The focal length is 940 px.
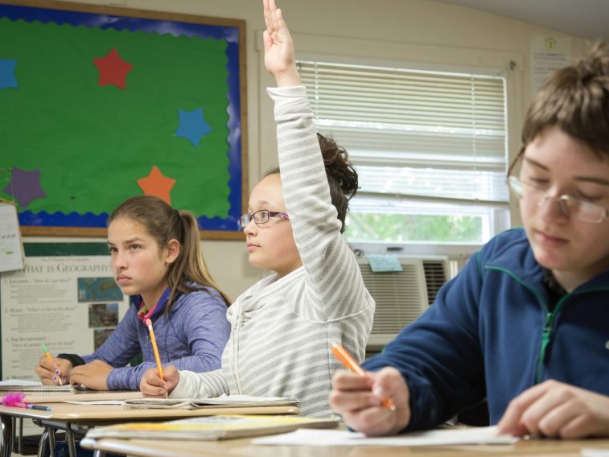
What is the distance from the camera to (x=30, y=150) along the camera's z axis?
12.1 ft

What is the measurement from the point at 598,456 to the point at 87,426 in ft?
3.44

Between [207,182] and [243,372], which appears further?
[207,182]

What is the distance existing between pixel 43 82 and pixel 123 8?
47 centimetres

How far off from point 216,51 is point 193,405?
274cm

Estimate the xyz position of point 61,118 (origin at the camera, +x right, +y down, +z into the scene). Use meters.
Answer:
(-0.99, -0.45, 3.78)

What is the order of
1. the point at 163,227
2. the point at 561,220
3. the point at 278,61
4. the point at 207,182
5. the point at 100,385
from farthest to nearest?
1. the point at 207,182
2. the point at 163,227
3. the point at 100,385
4. the point at 278,61
5. the point at 561,220

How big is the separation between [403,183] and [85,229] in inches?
60.2

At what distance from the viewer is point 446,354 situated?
47.6 inches

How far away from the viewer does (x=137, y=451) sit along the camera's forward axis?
3.00ft

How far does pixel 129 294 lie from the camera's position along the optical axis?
2.67 meters

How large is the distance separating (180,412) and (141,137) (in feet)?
8.42

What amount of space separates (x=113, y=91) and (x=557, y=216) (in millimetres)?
3082

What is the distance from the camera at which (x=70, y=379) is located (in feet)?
8.13

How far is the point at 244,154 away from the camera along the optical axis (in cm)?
405

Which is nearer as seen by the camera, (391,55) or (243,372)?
(243,372)

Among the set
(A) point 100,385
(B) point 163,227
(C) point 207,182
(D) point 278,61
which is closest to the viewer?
(D) point 278,61

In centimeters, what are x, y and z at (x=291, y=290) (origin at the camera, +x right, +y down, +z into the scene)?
(-3, 13, 193)

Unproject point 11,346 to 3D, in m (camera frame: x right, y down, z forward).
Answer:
(-1.14, 0.46, 3.62)

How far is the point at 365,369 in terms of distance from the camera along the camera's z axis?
1.19 m

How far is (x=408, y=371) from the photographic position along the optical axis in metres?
1.14

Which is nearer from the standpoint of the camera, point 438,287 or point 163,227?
point 163,227

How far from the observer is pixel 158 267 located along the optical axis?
2.73 meters
